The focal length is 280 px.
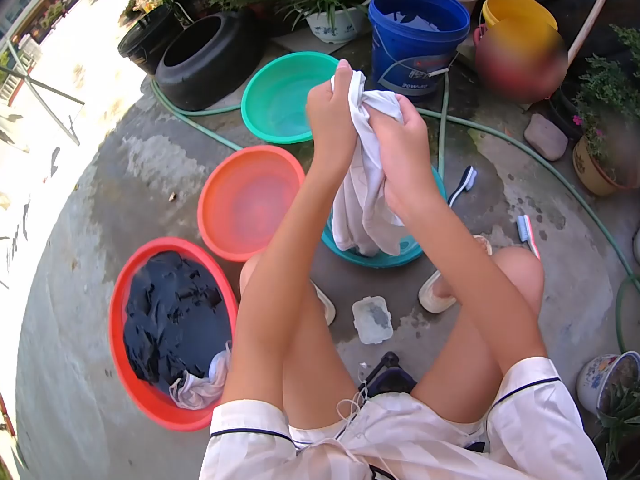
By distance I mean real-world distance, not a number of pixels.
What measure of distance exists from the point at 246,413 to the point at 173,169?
1137 mm

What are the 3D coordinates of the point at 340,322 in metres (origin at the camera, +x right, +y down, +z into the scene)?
(0.056, 0.232, 0.766)

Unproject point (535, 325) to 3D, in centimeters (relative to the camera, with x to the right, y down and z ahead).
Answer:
(22.4, 9.0, 21.9)

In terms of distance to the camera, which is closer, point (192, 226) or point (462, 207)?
point (462, 207)

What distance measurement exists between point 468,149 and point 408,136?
2.605 feet

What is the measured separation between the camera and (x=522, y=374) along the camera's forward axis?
20.4 cm

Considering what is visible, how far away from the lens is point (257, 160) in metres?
0.810

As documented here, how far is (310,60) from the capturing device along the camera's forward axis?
0.851 m

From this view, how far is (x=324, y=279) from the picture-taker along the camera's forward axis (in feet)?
2.606

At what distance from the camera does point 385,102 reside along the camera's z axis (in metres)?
0.224

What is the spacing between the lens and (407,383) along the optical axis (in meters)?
0.494

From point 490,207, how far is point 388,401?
674 mm

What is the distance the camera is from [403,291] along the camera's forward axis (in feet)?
2.402

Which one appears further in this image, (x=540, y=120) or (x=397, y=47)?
(x=540, y=120)

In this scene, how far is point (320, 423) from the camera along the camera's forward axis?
15.00 inches

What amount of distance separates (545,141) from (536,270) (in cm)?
80.7

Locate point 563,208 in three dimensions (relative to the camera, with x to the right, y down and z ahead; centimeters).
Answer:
(83.2, -12.1, 69.0)

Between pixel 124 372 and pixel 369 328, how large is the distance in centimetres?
87.3

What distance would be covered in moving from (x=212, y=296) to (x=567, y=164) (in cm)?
129.1

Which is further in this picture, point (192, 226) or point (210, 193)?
point (192, 226)

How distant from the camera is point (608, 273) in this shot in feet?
1.878
